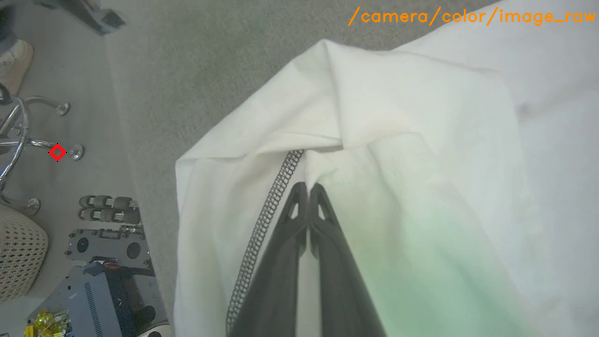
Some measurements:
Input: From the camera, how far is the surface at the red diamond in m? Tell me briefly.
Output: 0.932 m.
